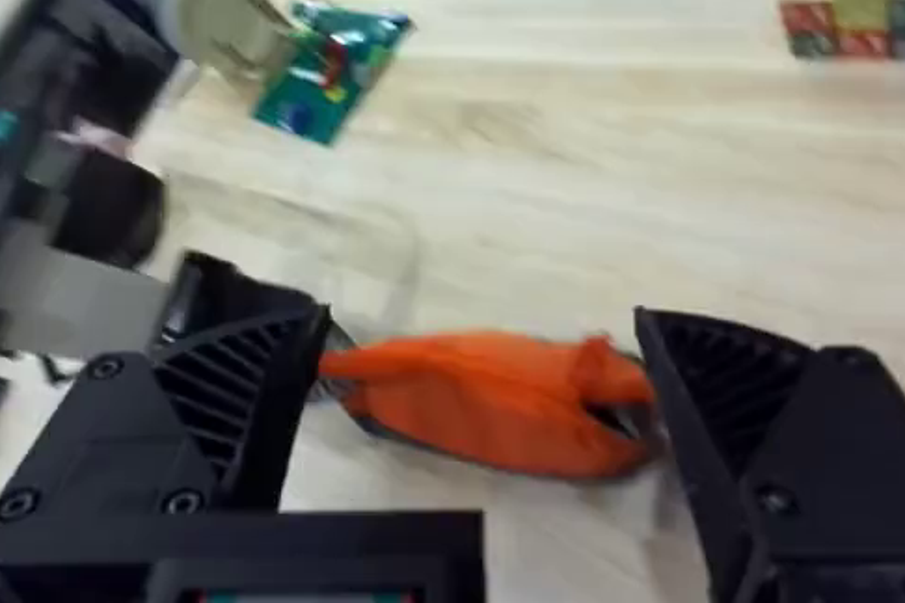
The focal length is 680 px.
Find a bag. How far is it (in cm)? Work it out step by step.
Position in the image: (514, 401)
Edge pixels: (483, 462), (489, 332)
Span in pixels = √((489 − 483)² + (462 − 332)²) = 130 px
Physical span ≈ 8.1 cm
Distance = focal length × physical span / span in pixels = 680 × 8.1 / 130 = 42.4 cm
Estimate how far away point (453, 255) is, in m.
0.56
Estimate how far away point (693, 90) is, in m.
0.51
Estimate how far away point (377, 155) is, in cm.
66.0
